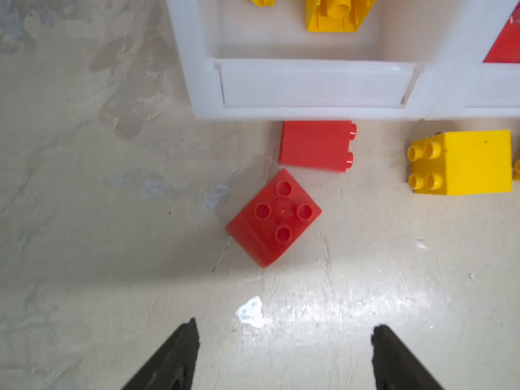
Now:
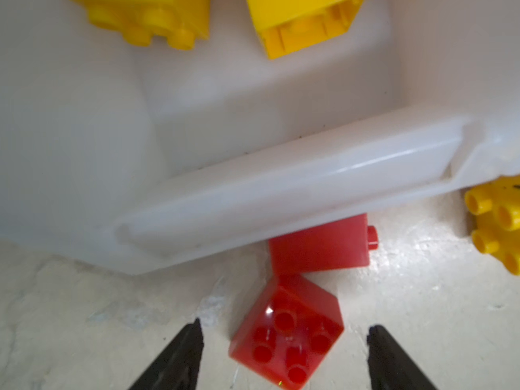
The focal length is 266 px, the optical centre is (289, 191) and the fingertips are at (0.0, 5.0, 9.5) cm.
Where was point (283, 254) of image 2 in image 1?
[292, 147]
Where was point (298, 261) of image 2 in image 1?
[300, 157]
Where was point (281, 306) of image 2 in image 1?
[284, 179]
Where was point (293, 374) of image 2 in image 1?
[280, 235]
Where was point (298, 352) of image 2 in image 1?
[288, 216]
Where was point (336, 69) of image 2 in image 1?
[344, 51]
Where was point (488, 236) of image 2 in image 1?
[419, 175]
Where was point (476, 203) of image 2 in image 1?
[414, 152]
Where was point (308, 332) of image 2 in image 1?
[298, 203]
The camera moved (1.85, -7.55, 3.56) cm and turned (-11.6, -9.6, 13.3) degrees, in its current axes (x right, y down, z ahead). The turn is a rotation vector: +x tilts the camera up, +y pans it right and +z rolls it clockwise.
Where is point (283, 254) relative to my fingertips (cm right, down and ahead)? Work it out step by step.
In image 1: (292, 147)
Lens distortion: small
Without the rotation = (292, 147) rotated by (11.6, 9.6, -13.3) degrees = (321, 83)
Shift in y = 83 - 254 = -171 px
Pixels from centre = 83 - 191 = -108 px
Depth = (focal length × move down - pixels from centre × move ahead) / shift = (266 × (-7.55) - (-108) × 3.56) / (-171) = (-2008.3 - (-384.48)) / (-171) = -1623.82 / (-171) = 9.5 cm
Right of the camera ≈ -0.2 cm
Down from the camera ≈ 2.1 cm
Offset = (right, down, depth) - fingertips = (-0.2, 2.1, 9.5) - (0.0, 5.0, 9.5) = (-0.2, -2.9, 0.0) cm
Would closing now pinch that exact spot? no
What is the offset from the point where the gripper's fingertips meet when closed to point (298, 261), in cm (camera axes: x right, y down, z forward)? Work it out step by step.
In image 1: (300, 157)
Lens distortion: small
Without the rotation = (300, 157) rotated by (11.6, 9.6, -13.3) degrees = (331, 92)
Shift in y = 92 - 261 = -169 px
Pixels from centre = 92 - 191 = -99 px
Depth = (focal length × move down - pixels from centre × move ahead) / shift = (266 × (-7.55) - (-99) × 3.56) / (-169) = (-2008.3 - (-352.44)) / (-169) = -1655.86 / (-169) = 9.8 cm
Right of the camera ≈ 0.3 cm
Down from the camera ≈ 2.4 cm
Offset = (right, down, depth) - fingertips = (0.3, 2.4, 9.8) - (0.0, 5.0, 9.5) = (0.3, -2.6, 0.3) cm
Would closing now pinch that exact spot? no
